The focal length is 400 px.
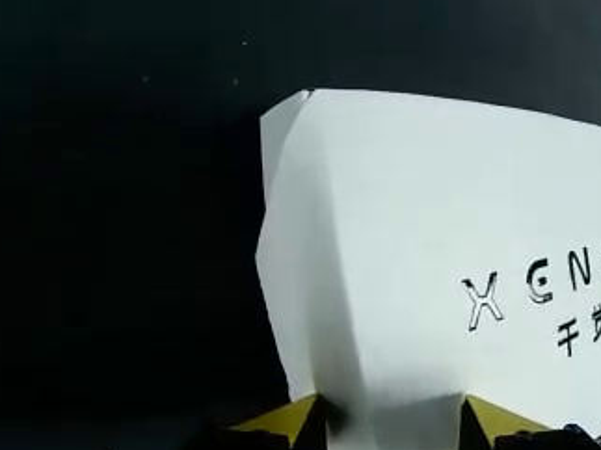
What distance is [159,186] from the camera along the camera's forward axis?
4.89 inches

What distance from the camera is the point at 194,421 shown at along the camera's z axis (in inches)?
5.28

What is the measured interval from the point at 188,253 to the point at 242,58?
0.224 feet

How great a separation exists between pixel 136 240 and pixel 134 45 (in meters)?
0.065

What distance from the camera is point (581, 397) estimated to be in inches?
4.70

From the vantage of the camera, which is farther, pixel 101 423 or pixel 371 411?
pixel 101 423

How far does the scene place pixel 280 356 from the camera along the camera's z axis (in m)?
0.132

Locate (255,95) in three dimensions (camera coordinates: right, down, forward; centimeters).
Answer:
(-1.7, -4.5, 13.2)

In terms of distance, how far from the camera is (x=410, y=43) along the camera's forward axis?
0.148m

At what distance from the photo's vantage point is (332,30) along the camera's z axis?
0.137 meters

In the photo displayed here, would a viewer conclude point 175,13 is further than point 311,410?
Yes

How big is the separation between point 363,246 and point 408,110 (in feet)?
0.152

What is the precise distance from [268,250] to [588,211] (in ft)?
0.413

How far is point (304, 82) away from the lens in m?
0.137

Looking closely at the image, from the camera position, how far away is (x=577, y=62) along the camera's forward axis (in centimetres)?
18.8

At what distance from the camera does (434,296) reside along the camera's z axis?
0.098 m

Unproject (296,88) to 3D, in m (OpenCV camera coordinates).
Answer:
(-0.003, -0.049, 0.136)

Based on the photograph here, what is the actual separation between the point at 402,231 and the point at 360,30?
0.294ft

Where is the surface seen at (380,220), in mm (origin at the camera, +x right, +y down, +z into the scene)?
(20, -1, 96)

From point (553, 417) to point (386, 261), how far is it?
101 mm
